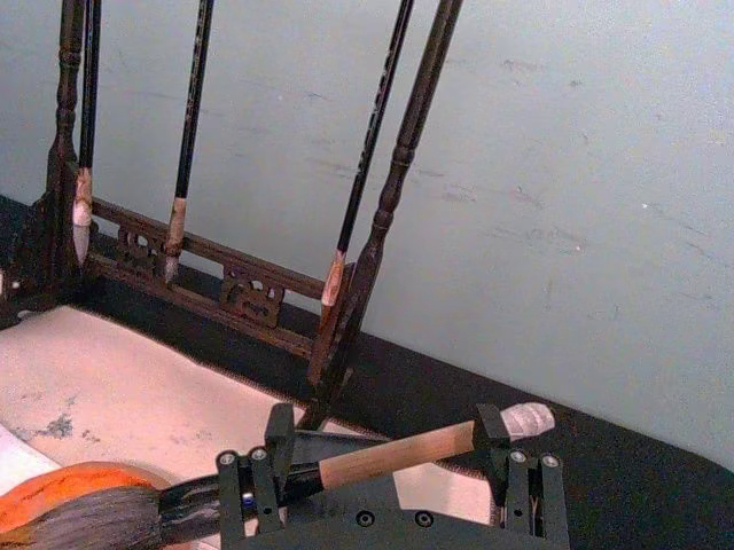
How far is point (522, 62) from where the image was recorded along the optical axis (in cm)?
37.8

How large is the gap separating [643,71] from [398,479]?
0.364 metres

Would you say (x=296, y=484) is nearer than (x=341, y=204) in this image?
Yes

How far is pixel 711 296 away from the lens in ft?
1.281

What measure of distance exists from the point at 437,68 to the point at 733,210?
293 millimetres

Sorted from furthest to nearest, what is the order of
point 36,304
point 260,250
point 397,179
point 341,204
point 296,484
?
point 260,250, point 341,204, point 36,304, point 397,179, point 296,484

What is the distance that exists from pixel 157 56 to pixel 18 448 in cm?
39.2

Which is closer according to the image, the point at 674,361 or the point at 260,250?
the point at 674,361

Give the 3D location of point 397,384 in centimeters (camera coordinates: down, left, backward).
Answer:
(10.0, -3.0, -41.2)

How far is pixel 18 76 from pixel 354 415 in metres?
0.550

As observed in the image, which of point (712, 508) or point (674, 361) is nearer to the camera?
point (712, 508)

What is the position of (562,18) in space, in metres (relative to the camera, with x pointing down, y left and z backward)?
(-0.207, -0.160, -0.361)

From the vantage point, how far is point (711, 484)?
387mm

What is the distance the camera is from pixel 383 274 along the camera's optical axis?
470 mm

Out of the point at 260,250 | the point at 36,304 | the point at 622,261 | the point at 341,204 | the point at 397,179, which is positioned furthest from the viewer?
the point at 260,250

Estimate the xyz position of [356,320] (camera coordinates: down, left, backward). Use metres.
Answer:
(0.030, 0.006, -0.299)

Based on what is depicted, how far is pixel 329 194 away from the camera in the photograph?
46.0 centimetres

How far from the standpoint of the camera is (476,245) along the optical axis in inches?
17.11

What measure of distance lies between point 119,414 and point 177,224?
13.2 cm

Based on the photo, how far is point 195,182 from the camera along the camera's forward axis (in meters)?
0.499

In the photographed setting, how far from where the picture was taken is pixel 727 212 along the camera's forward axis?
0.369 metres

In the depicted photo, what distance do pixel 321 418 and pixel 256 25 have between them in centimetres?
36.7

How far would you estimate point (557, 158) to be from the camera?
0.392 m
